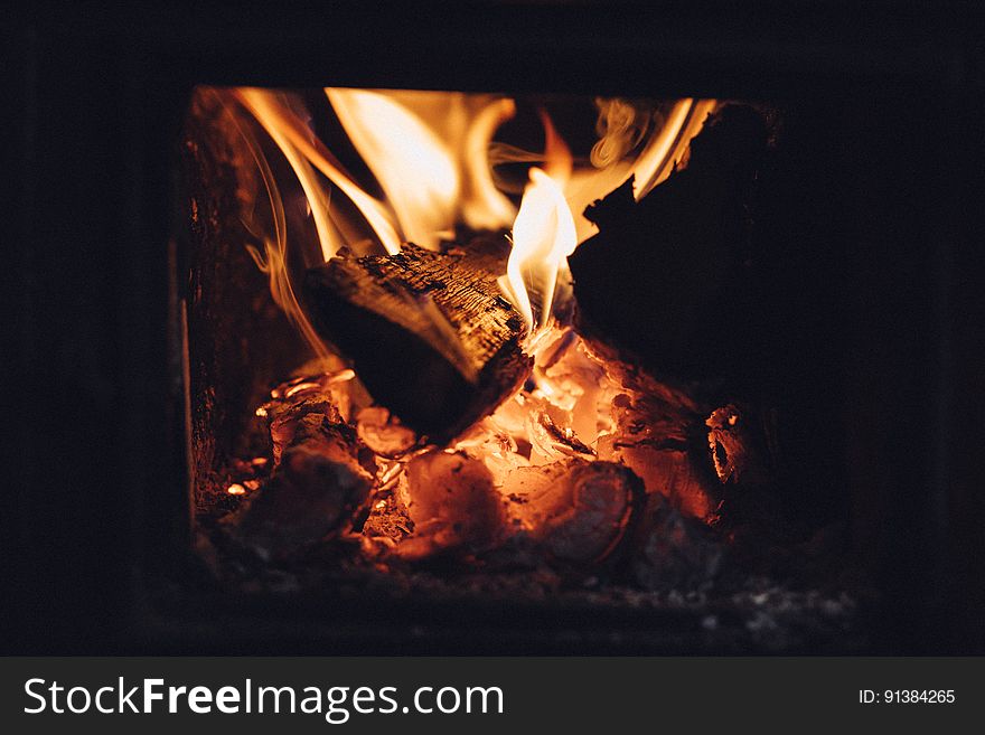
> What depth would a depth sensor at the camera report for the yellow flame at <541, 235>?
47.5 centimeters.
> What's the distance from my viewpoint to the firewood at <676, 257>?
42.4 centimeters.
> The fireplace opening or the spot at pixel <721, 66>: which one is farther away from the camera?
The fireplace opening.
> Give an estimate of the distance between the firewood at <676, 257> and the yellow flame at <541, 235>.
8.5 centimeters.
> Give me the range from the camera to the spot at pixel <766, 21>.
35.6 centimeters.
